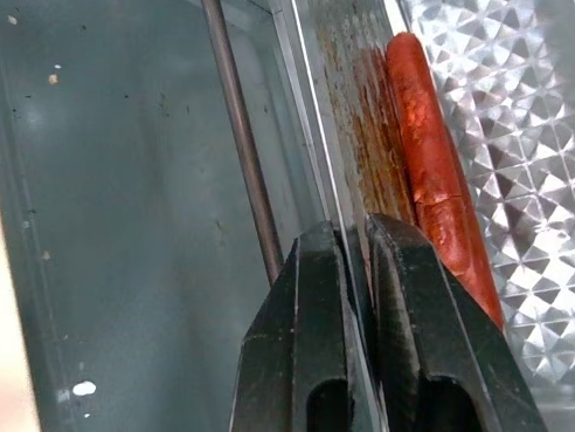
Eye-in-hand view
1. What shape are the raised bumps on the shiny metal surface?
Like small pyramids
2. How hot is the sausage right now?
The photo can't show how hot the sausage is, so I can't tell.
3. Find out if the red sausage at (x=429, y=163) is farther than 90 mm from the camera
Yes
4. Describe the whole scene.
A dark two-fingered gripper reaches in from the bottom, over a thin metal edge. To the right, reddish sausage lies beside a brown-stained metal strip and a shiny, bumpy metal surface. On the left is a flat grey area with a metal rod and a few small crumbs.
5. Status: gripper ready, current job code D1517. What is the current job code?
The current job code is D1517.
